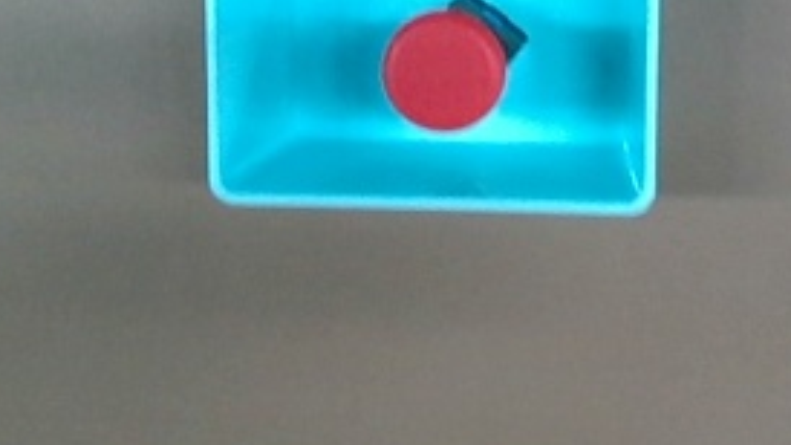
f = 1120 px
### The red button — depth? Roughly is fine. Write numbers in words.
fourteen inches

